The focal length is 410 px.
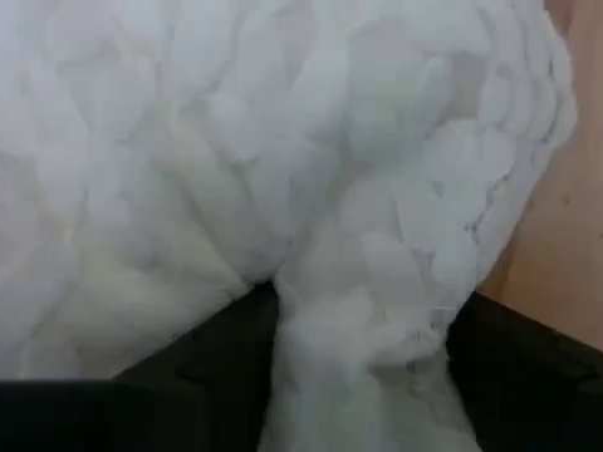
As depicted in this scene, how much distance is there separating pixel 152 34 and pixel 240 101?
0.075ft

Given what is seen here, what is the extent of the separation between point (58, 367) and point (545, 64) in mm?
123

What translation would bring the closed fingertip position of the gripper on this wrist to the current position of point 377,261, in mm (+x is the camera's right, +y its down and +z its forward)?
(0, -12, -28)

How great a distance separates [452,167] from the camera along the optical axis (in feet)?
0.256

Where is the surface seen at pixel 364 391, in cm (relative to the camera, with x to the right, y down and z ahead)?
(1.3, 3.4, 8.3)

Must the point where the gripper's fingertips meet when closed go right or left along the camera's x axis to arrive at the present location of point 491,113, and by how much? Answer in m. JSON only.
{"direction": "right", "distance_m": 0.022}

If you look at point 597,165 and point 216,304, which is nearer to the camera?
point 597,165

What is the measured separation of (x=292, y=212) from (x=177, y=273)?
0.029 meters

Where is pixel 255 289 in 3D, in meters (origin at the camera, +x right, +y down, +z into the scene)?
(-0.010, 0.015, 0.093)

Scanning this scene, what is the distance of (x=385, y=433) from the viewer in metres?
0.083

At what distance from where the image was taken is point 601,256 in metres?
0.073

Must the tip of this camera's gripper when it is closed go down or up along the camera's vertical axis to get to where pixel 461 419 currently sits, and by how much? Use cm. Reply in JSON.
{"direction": "down", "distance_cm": 2.2}

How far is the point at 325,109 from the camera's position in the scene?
0.259ft

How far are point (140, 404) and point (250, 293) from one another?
52 millimetres

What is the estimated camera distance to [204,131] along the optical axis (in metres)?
0.087

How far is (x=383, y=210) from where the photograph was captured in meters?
0.080

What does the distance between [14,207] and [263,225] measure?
0.056m

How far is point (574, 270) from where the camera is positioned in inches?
2.92

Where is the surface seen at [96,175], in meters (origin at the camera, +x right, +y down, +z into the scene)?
(-0.045, -0.011, 0.090)

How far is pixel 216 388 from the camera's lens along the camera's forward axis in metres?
0.061

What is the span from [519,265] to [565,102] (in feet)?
0.111

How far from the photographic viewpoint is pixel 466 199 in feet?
0.254

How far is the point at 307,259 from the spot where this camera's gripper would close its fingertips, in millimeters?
29
